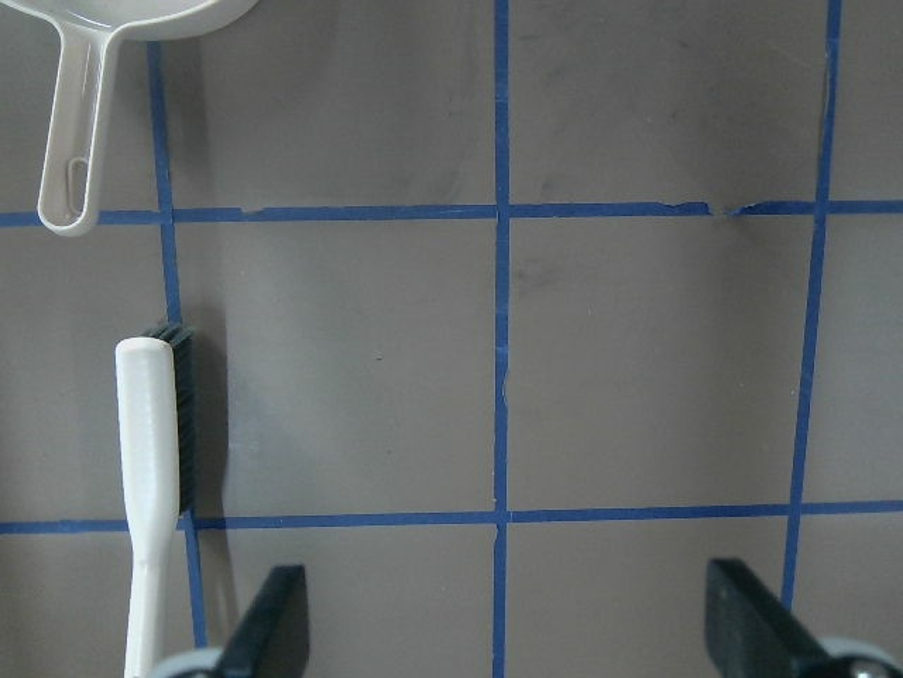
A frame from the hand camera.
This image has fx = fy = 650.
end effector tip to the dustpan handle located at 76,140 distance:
390 mm
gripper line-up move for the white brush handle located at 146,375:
219 mm left / 8 mm up
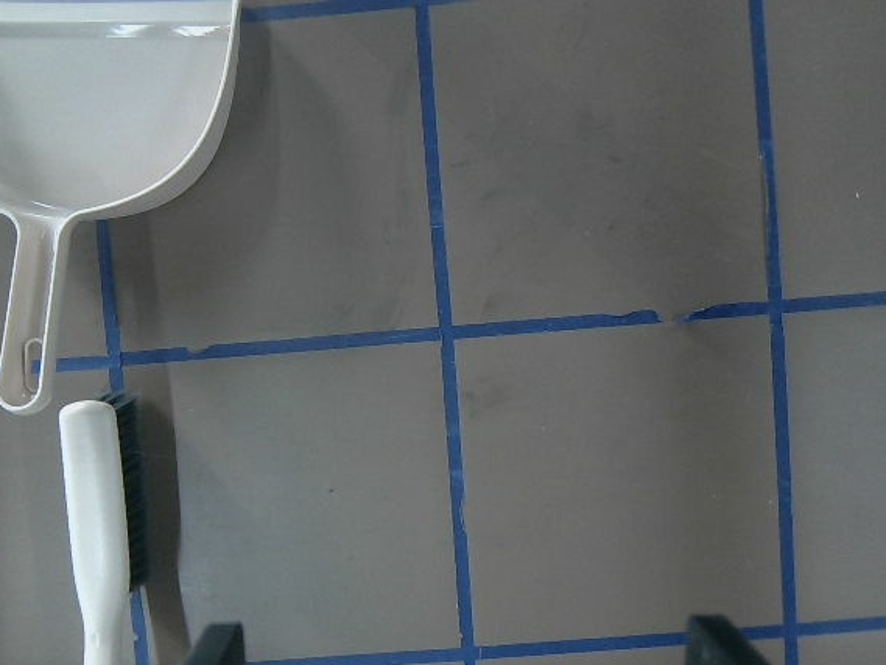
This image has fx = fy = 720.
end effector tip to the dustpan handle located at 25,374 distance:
400 mm
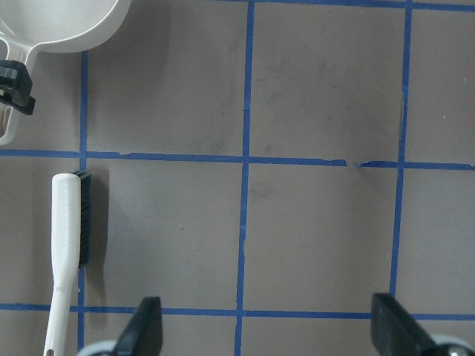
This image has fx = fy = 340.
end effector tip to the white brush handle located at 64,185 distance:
394 mm
